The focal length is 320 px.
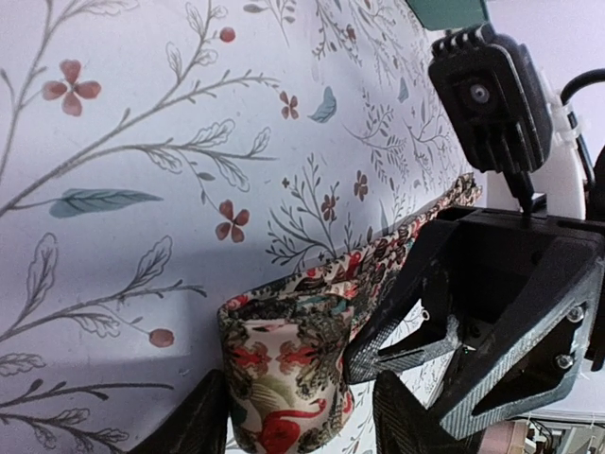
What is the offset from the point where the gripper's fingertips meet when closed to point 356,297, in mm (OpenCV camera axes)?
(27, -16, 57)

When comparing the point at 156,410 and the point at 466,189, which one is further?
the point at 466,189

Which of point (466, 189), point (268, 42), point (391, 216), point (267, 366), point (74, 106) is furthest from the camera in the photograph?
point (466, 189)

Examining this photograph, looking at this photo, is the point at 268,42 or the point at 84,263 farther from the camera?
the point at 268,42

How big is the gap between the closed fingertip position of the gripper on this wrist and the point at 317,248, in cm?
6.2

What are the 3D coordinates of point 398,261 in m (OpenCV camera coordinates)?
(0.062, 0.024, 0.194)

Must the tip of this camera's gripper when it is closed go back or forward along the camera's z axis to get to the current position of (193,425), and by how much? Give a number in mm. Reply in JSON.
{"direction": "back", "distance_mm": 31}

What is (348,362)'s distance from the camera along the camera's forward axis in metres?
0.102

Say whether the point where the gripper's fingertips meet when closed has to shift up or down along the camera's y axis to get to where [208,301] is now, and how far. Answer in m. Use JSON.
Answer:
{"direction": "up", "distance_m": 0.028}

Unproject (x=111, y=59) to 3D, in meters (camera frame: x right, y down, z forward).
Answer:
(-0.048, -0.042, 0.066)

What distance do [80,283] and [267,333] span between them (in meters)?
0.049

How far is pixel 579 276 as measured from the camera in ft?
0.237

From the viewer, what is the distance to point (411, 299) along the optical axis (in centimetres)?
11.5

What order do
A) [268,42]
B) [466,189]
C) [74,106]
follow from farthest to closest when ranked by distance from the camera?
[466,189]
[268,42]
[74,106]

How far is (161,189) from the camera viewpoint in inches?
3.19

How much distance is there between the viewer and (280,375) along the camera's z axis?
0.262 ft

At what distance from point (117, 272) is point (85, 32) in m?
0.062

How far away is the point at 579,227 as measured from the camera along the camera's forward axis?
0.098m

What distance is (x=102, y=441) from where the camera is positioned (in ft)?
0.201

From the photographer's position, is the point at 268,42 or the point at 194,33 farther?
the point at 268,42

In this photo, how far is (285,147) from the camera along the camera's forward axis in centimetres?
12.3

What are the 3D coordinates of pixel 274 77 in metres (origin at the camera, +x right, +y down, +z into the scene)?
(-0.010, -0.056, 0.117)

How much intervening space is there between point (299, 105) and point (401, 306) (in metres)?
0.090

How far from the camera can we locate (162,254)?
0.081 metres

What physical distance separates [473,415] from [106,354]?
10.4 cm

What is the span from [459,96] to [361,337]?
0.094m

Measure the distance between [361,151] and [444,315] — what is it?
9.7 centimetres
